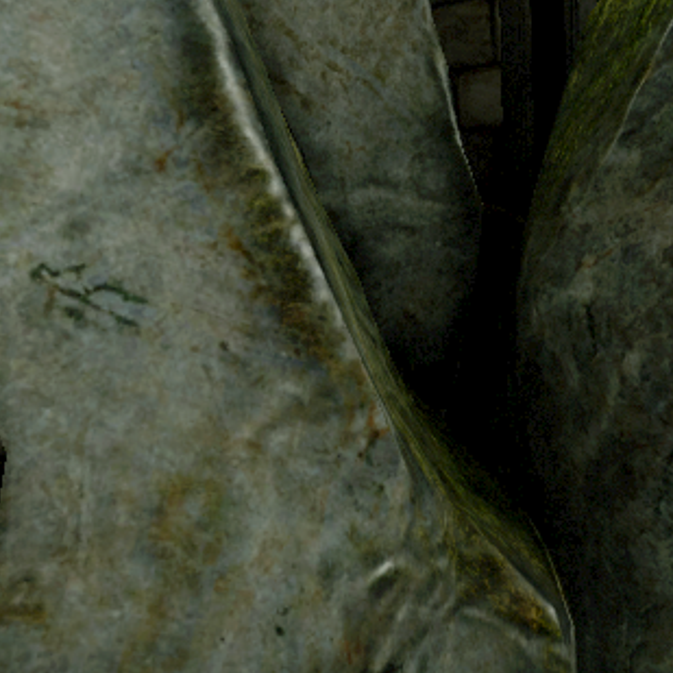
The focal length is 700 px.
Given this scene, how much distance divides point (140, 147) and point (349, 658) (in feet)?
3.07

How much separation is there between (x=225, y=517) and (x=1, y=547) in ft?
1.14

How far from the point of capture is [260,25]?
6.53 feet

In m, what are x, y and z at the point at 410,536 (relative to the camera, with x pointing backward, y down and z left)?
(-1.37, 0.37, -0.13)

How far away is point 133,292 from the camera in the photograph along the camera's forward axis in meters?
1.11

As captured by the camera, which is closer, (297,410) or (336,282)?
(297,410)

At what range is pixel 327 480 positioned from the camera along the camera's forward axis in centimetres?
124

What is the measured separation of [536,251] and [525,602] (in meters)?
1.03

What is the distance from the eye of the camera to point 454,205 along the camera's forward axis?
2492 millimetres

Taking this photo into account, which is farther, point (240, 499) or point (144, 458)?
point (240, 499)

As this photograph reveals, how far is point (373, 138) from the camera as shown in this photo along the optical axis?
229cm

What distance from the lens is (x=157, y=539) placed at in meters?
1.08

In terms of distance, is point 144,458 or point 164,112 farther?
point 164,112

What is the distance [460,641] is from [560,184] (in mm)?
1318

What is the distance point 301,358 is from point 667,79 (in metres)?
1.25

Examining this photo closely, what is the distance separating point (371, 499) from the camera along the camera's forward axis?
4.22 ft

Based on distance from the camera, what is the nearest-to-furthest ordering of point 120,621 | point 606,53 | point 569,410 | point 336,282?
point 120,621 → point 336,282 → point 569,410 → point 606,53

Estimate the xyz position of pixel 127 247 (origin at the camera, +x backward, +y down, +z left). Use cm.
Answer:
(-112, -15, 35)

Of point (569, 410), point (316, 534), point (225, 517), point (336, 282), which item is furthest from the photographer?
point (569, 410)

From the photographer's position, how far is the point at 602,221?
77.2 inches

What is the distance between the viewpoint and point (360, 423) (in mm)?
1282

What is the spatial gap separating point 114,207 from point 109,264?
0.10 m

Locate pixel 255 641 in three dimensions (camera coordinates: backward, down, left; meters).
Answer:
(-1.13, 0.49, 0.14)
